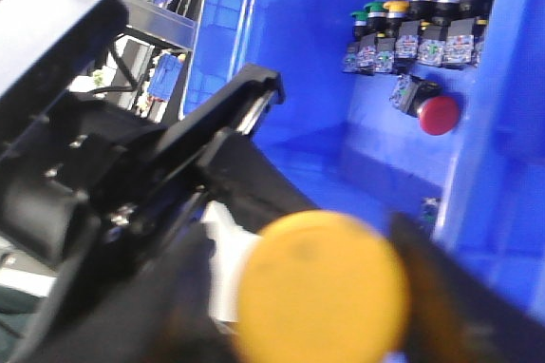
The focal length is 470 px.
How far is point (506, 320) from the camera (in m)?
0.070
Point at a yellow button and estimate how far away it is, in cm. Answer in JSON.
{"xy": [321, 286], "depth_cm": 9.9}
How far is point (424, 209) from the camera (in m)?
0.409
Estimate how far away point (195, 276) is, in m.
0.088
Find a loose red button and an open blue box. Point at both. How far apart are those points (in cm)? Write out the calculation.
Loose red button: at (435, 111), depth ≈ 42.9 cm
Open blue box: at (310, 50), depth ≈ 59.5 cm
Offset across the image ≈ 13.4 cm
Depth offset = 59.5 - 42.9 = 16.6 cm
Straight-line distance = sqrt(offset across the image^2 + depth offset^2) = sqrt(13.4^2 + 16.6^2) = 21.3 cm
